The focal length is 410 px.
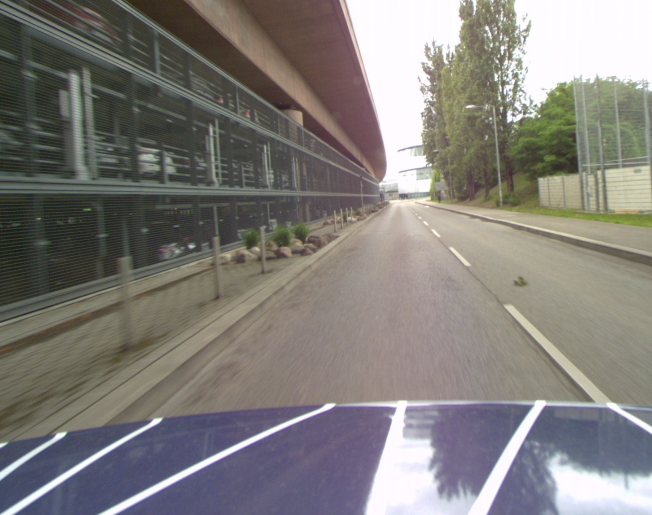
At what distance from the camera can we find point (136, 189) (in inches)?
373

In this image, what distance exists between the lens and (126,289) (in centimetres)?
928

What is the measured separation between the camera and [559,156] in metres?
27.5

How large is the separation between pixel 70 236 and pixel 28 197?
38.4 inches

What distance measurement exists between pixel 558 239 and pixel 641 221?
643 cm

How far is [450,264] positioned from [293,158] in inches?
561

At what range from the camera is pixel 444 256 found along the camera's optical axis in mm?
10439

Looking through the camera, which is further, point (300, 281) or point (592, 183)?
point (592, 183)

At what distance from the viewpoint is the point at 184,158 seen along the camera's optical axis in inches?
452

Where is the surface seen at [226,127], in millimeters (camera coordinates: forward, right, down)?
(13942, -3177, -4346)

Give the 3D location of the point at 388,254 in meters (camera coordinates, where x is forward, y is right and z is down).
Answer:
(11.44, 1.84, -0.09)

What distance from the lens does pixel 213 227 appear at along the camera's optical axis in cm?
1308

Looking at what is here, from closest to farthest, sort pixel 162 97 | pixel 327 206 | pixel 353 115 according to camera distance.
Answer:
pixel 162 97, pixel 327 206, pixel 353 115

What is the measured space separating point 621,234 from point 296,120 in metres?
20.3

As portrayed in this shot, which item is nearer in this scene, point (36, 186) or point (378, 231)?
point (36, 186)

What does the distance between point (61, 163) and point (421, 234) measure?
1190cm

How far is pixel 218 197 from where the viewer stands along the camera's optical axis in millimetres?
13126

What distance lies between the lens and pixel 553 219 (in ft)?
58.1

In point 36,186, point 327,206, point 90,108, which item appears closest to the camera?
point 36,186

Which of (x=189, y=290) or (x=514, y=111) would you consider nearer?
(x=189, y=290)

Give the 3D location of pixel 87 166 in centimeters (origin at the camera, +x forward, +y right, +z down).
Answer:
(818, -418, -170)

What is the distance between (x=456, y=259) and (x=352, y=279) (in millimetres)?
3143

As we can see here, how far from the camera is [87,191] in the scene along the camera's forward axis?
8112 mm
